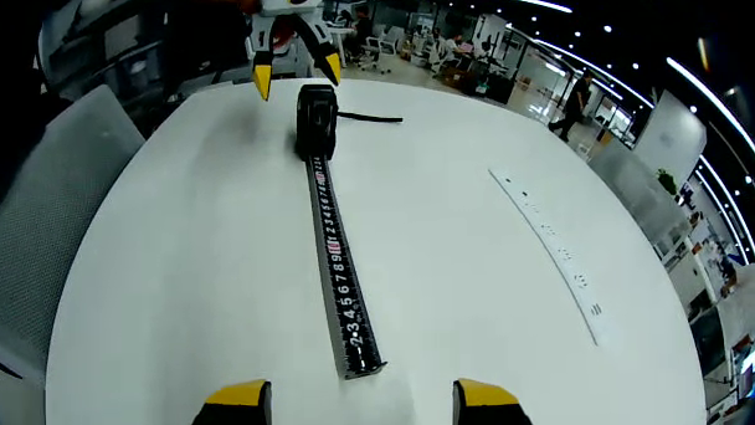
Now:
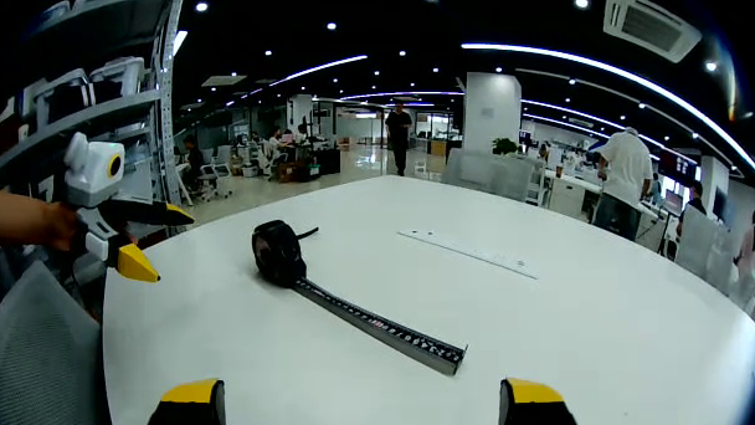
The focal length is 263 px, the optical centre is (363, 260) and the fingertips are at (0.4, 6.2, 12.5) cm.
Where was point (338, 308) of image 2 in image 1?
[318, 205]
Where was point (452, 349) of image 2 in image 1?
[372, 349]
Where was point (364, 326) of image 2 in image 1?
[321, 241]
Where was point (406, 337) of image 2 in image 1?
[343, 287]
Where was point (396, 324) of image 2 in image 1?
[351, 264]
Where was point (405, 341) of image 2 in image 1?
[336, 292]
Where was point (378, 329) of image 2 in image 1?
[326, 255]
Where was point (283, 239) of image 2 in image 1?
[325, 106]
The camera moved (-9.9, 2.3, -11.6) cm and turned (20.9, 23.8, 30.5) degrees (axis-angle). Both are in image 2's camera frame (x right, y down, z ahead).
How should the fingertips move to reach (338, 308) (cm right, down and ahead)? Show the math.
Match in image 1: (318, 205)
Lens distortion: small
Corrected for the turn = (318, 205) rotated by (-20.9, -23.8, -30.5) degrees = (192, 368)
Disparity in x = 192 - 338 = -146 px
Pixels from centre = 192 - 363 = -171 px
Depth = (focal length × move right - pixels from centre × move ahead) / disparity = (263 × (-9.9) - (-171) × (-11.6)) / (-146) = (-2603.7 - 1983.6) / (-146) = -4587.3 / (-146) = 31.4 cm
Right of the camera = (x - centre x) × depth / focal length = (338 - 363) × 31.4 / 263 = -3.0 cm
Down from the camera = (y - centre y) × depth / focal length = (308 - 260) × 31.4 / 263 = 5.7 cm
Offset = (right, down, depth) - fingertips = (-3.0, 5.7, 31.4) - (0.4, 6.2, 12.5) = (-3.4, -0.5, 18.9) cm
If I closed now, would that point be between the fingertips? no
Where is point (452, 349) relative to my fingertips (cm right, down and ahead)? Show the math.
Match in image 1: (372, 349)
Lens distortion: small
Corrected for the turn = (372, 349) rotated by (-20.9, -23.8, -30.5) degrees = (340, 489)
Disparity in y = 489 - 349 = 140 px
Pixels from centre = 489 - 260 = 229 px
Depth = (focal length × move down - pixels from centre × move ahead) / disparity = (263 × 2.3 - 229 × (-11.6)) / 140 = (604.9 - (-2656.4)) / 140 = 3261.3 / 140 = 23.3 cm
Right of the camera ≈ 8.6 cm
Down from the camera ≈ 8.5 cm
Offset = (right, down, depth) - fingertips = (8.6, 8.5, 23.3) - (0.4, 6.2, 12.5) = (8.2, 2.3, 10.8) cm
If I closed now, would that point be between the fingertips? no
